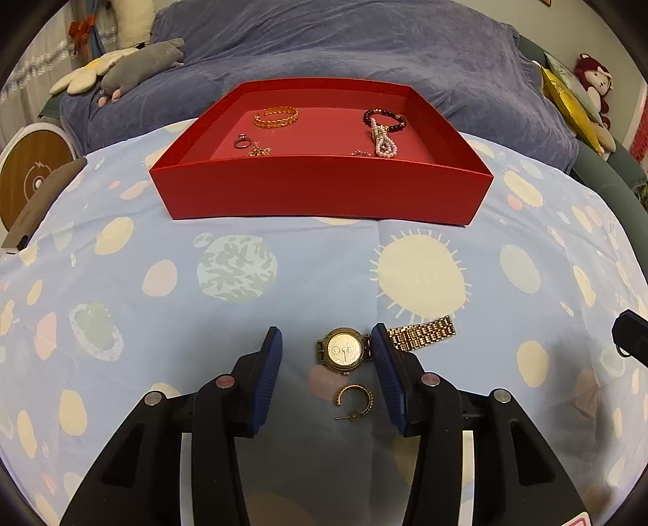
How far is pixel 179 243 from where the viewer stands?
15.8cm

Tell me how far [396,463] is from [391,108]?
15.28 inches

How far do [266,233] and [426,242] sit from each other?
0.358 ft

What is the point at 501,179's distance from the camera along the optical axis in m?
0.230

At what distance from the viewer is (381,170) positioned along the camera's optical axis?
0.457ft

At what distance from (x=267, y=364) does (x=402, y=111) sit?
0.360m

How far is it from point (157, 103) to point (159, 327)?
871mm

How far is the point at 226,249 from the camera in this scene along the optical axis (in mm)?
155

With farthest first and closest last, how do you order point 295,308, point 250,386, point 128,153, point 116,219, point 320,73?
1. point 320,73
2. point 128,153
3. point 116,219
4. point 295,308
5. point 250,386

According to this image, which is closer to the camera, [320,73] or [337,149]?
[337,149]

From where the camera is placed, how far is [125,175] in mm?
215

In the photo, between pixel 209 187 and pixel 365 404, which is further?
pixel 209 187

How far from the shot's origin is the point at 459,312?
136 mm

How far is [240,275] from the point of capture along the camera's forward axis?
145 millimetres

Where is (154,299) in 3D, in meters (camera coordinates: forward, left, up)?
(0.132, 0.109, -0.017)

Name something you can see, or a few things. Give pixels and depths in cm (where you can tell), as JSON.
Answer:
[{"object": "dark beaded bracelet", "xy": [385, 121]}, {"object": "small ring", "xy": [242, 141]}, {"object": "gold wristwatch", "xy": [344, 349], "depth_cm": 11.7}, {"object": "open red tray", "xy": [324, 194], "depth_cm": 15.6}, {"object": "gold chain bracelet", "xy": [276, 116]}, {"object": "blue cloth", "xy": [283, 283], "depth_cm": 14.3}]

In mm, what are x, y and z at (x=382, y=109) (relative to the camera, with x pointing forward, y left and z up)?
(297, -81, 232)

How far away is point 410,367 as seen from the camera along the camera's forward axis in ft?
0.275
